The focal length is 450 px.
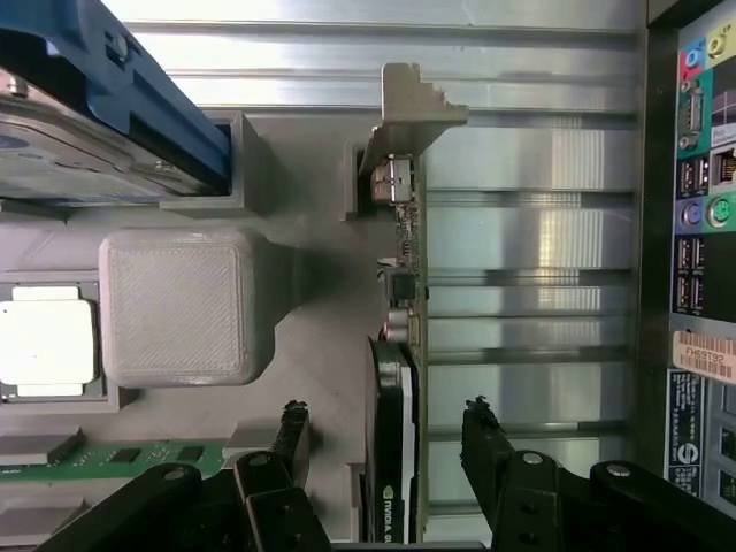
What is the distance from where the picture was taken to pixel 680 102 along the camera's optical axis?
0.206 m

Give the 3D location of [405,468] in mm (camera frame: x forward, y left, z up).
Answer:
(147, -13, -61)

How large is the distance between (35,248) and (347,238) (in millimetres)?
147

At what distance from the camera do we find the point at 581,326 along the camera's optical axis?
0.231 m

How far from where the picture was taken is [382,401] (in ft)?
0.479

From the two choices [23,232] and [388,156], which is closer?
[388,156]

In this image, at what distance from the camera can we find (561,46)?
223mm

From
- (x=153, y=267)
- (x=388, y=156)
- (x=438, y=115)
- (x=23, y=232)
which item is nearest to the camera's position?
(x=153, y=267)

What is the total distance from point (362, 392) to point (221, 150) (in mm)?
129

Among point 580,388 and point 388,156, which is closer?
point 388,156

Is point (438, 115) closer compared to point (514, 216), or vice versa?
point (438, 115)

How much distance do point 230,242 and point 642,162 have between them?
0.210m

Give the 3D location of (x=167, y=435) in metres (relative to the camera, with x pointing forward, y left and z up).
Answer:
(0.220, 0.098, -0.075)

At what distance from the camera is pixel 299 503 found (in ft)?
0.277

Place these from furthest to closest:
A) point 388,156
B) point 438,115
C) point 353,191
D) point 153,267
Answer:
1. point 353,191
2. point 388,156
3. point 438,115
4. point 153,267

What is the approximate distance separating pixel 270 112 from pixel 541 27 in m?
0.140

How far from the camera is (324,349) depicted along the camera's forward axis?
222 mm

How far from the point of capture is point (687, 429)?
21.7 cm

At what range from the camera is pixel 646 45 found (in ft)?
0.681

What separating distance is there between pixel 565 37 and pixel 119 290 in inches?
9.30

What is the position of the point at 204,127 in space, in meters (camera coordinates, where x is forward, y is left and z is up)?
(0.149, 0.054, 0.051)

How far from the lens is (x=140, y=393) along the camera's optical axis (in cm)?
21.8
